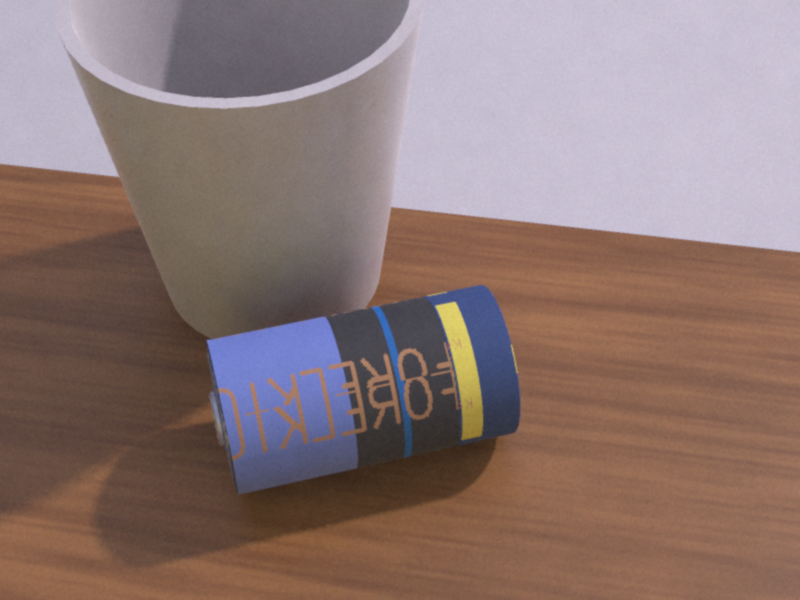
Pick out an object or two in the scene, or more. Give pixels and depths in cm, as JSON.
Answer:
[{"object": "cup", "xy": [256, 166], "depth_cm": 26.9}]

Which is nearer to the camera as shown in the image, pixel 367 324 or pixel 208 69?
pixel 367 324

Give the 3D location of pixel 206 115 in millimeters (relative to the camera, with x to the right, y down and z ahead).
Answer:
(-36, -35, 257)

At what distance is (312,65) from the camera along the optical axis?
32.8cm

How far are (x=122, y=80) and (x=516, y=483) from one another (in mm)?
118

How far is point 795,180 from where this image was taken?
14.22 inches

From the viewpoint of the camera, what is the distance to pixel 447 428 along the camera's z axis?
283mm

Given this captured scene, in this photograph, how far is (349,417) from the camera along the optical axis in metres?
0.276

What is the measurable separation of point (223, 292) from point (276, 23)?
0.067 m

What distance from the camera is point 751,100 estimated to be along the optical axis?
0.384 metres

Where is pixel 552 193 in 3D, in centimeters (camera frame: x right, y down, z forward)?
(4.0, -2.8, 35.9)

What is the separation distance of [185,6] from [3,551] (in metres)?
0.128

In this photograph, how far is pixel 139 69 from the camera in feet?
1.024

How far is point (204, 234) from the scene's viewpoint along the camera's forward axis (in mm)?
289

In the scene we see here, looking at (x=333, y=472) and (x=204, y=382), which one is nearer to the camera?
(x=333, y=472)

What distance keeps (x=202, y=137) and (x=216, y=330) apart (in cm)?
7.0

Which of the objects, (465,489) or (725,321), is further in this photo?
(725,321)

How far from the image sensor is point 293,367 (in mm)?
276
